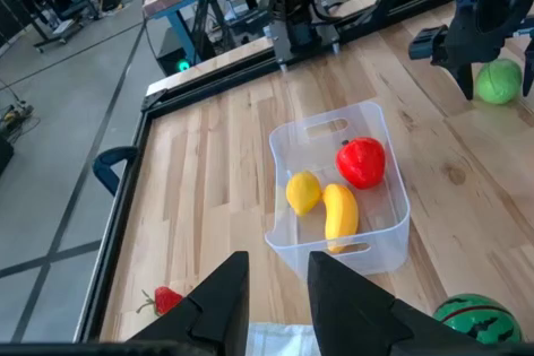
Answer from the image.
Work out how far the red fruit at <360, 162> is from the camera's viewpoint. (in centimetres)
Roughly 43.4 centimetres.
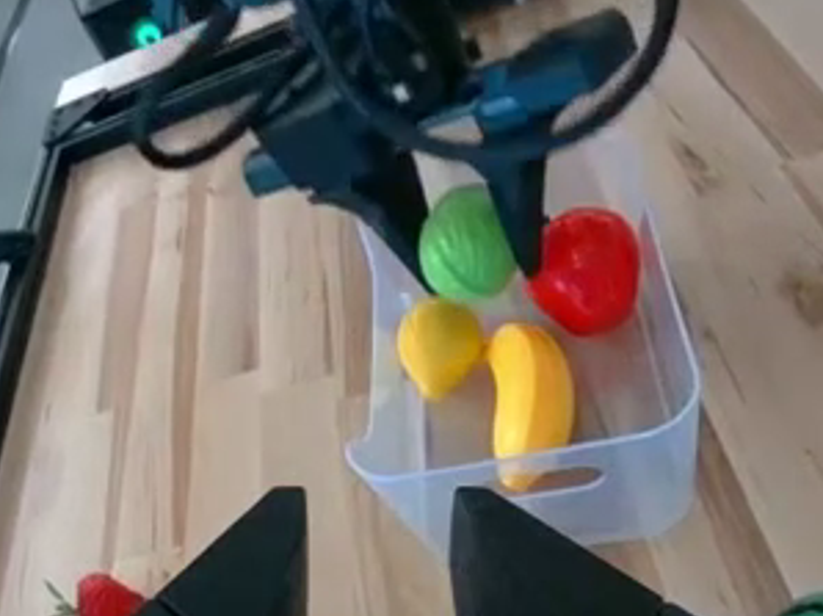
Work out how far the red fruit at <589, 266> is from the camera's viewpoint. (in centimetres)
Roughly 42.5 centimetres.
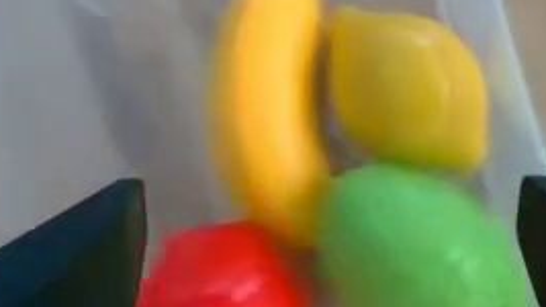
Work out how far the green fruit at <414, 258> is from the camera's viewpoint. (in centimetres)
Roughly 17.1 centimetres.
